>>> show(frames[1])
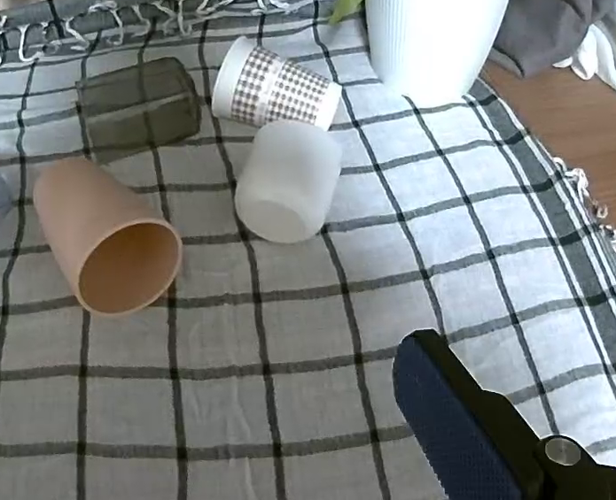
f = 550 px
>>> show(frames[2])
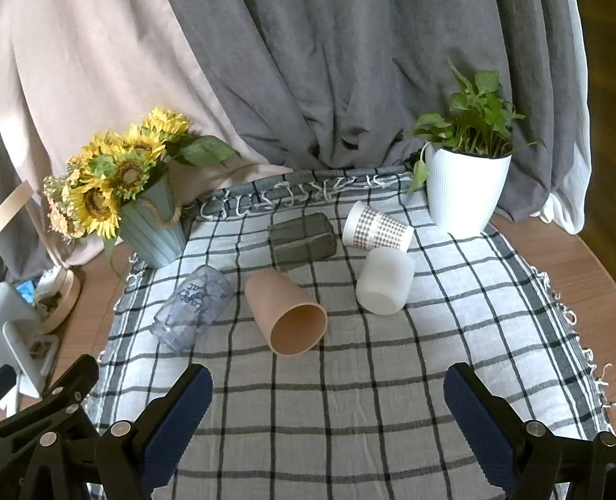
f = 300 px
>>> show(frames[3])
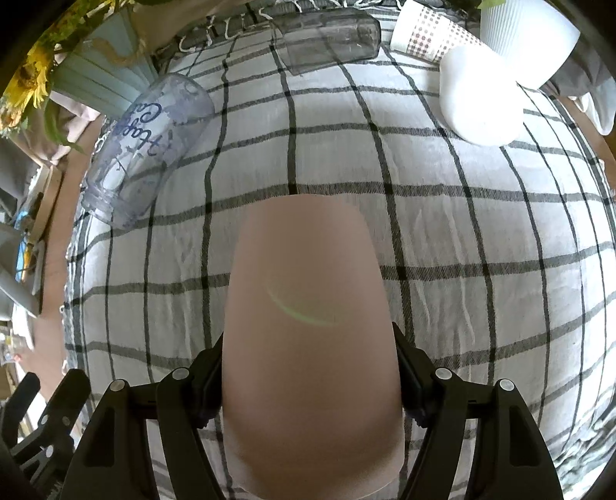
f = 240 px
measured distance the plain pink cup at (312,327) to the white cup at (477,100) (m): 0.159
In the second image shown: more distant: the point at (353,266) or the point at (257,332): point at (353,266)
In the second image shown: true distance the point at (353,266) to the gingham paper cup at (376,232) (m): 0.064
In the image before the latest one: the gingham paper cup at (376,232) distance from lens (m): 0.414
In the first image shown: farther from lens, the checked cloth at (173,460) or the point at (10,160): point at (10,160)
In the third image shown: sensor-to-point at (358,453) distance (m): 0.054
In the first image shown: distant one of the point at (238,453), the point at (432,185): point at (432,185)
